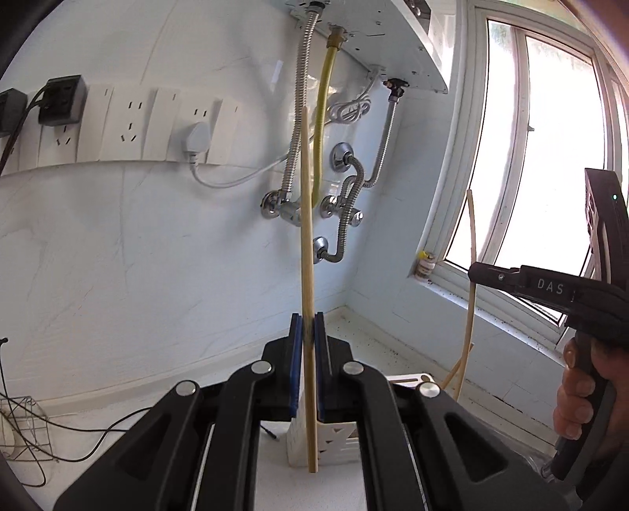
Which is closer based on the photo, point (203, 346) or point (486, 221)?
point (203, 346)

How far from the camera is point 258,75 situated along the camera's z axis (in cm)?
25.7

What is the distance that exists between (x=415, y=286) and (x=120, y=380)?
2.329 ft

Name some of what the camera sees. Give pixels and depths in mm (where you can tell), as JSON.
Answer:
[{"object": "wire rack", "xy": [23, 428]}, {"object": "window", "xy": [550, 157]}, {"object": "small bottle", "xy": [425, 265], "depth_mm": 599}, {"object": "yellow hose", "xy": [320, 130], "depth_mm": 327}, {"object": "pale wooden chopstick", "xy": [307, 244], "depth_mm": 133}, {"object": "water heater", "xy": [374, 35]}]

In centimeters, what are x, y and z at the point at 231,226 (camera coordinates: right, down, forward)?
(-12.2, -5.7, 35.4)

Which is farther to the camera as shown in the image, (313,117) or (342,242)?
(342,242)

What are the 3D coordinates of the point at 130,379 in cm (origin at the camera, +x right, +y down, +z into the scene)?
(-32.6, 20.9, 30.6)

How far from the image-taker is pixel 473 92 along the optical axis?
439mm

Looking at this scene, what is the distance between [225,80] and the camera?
0.23 meters

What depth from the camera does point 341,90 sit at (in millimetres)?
366

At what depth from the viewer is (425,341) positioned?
0.60 metres

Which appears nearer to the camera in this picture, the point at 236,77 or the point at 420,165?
the point at 236,77

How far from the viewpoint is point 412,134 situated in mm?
541

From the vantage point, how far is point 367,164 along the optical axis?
529 millimetres

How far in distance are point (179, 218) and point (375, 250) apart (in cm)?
53.0

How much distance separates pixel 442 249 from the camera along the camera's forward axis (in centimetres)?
60.8

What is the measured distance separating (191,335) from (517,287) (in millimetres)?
464

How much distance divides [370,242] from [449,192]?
271mm
